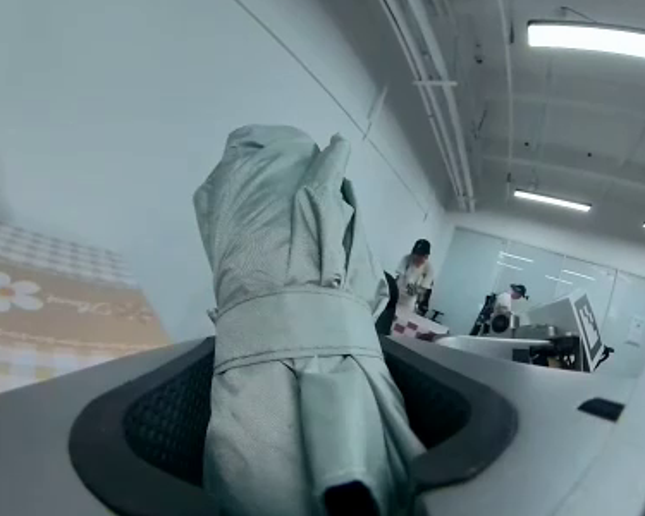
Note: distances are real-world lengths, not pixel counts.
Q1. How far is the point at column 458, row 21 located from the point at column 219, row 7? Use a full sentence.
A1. Measured point to point, the point at column 458, row 21 and the point at column 219, row 7 are 233 cm apart.

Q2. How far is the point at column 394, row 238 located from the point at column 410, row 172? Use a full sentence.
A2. Measured point to point, the point at column 394, row 238 and the point at column 410, row 172 are 81 cm apart.

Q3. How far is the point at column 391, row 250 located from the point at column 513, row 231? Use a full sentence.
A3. Measured point to point, the point at column 391, row 250 and the point at column 513, row 231 are 262 cm apart.

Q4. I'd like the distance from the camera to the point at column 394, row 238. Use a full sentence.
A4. In camera coordinates, the point at column 394, row 238 has a depth of 315 cm.

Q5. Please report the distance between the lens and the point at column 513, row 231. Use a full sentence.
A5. From where the picture was taken, the point at column 513, row 231 is about 403 cm away.

